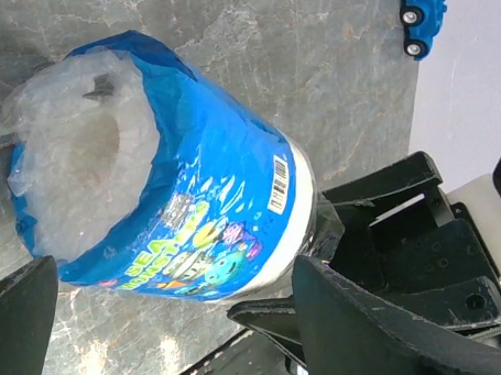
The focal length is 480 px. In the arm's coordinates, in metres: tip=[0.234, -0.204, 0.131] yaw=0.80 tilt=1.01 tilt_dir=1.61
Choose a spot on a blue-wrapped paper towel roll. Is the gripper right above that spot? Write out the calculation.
Blue-wrapped paper towel roll: at (164, 192)
Spot straight below the gripper: (80, 238)
Gap right in the picture ~ 0.017 m
Gap up in the picture ~ 0.018 m
Picture right, in the arm's axes = (cos(yaw), sin(yaw)) = (cos(0.80), sin(0.80)) = (0.697, 0.717)
Picture up, in the arm's axes = (-sin(yaw), cos(yaw)) = (-0.717, 0.697)
Move = gap right * picture right + gap up * picture up = 0.017 * (0.697, 0.717) + 0.018 * (-0.717, 0.697) = (-0.001, 0.025) m
Target = tip + move = (0.234, -0.204) + (-0.001, 0.025) = (0.233, -0.179) m
Distance to move = sqrt((-0.001)**2 + 0.025**2) = 0.025 m
Lined up (within 0.02 m)? 0.025 >= 0.02, so no
